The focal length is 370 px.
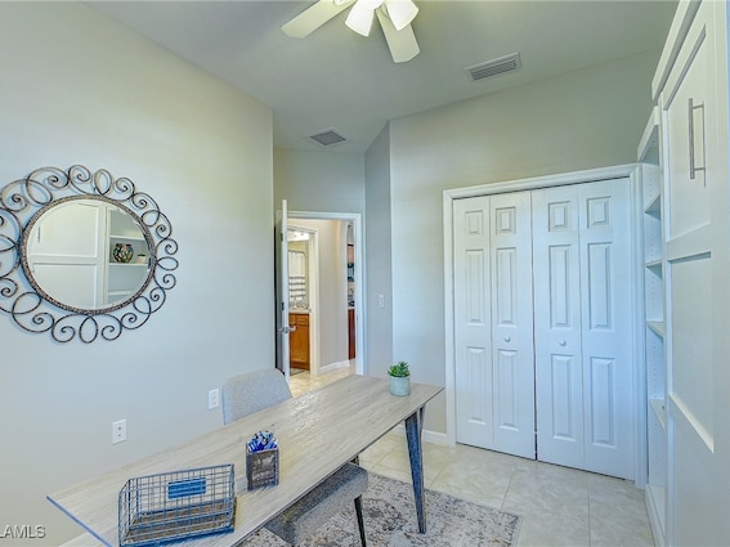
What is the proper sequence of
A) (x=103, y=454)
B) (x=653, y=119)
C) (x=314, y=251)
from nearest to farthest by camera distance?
(x=653, y=119) → (x=103, y=454) → (x=314, y=251)

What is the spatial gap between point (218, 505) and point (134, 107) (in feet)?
6.92

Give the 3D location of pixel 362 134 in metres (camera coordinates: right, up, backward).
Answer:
(-0.02, 1.30, -3.41)

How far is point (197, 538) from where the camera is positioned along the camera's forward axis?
2.68 feet

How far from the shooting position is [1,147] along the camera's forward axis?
1.58m

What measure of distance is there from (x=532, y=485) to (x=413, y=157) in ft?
8.23

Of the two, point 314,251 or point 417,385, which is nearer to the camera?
point 417,385

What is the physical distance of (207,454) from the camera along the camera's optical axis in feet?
3.97

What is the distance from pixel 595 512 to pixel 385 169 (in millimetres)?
2814

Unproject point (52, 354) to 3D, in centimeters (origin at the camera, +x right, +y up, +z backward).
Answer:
(-146, -38, -173)

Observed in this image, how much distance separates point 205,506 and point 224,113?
2.44 metres

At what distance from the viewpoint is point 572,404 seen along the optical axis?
249 cm

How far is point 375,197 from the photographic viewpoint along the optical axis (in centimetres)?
354

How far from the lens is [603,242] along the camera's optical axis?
2.37m

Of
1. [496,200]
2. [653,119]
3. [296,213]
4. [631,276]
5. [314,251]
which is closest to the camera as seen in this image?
[653,119]

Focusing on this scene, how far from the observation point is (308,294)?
5.52 meters

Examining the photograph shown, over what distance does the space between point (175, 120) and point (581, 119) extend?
2607 millimetres

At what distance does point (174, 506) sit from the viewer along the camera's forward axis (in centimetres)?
89

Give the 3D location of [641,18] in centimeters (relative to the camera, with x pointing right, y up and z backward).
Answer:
(146, 134, -192)

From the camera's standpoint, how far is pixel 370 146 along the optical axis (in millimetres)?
3657

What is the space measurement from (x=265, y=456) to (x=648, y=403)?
2241 millimetres

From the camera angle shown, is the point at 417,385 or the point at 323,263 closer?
the point at 417,385

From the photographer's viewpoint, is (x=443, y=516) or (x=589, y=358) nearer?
(x=443, y=516)
